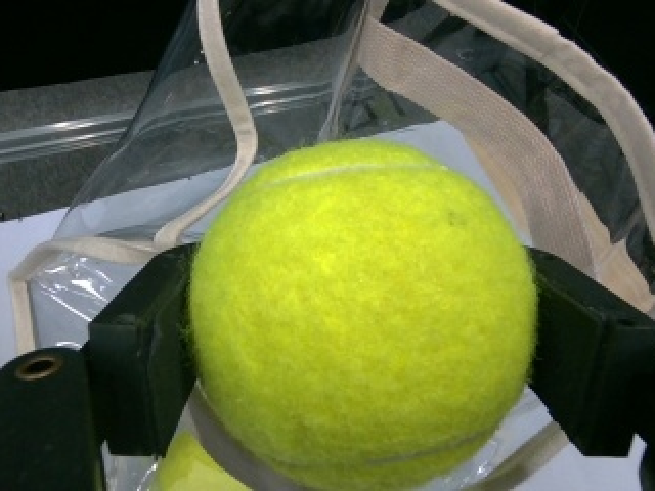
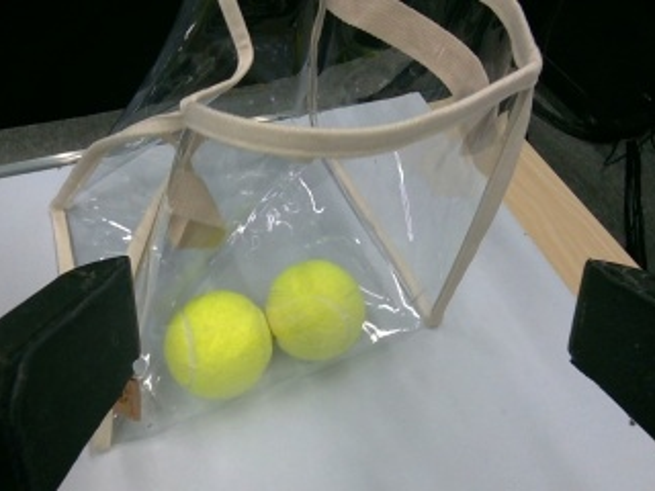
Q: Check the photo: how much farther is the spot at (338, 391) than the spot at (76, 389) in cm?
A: 24.1 centimetres
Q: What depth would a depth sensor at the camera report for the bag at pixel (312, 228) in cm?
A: 38.1 centimetres
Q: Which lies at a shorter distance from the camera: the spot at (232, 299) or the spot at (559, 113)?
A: the spot at (232, 299)
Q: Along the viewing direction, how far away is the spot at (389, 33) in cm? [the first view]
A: 20.3 centimetres
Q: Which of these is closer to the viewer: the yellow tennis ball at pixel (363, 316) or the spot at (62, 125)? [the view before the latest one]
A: the yellow tennis ball at pixel (363, 316)
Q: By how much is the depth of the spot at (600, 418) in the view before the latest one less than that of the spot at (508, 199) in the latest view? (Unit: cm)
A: 37.4 centimetres
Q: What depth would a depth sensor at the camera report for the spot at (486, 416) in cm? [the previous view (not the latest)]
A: 7.2 centimetres
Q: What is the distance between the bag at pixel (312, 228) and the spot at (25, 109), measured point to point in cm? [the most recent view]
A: 117.7 centimetres
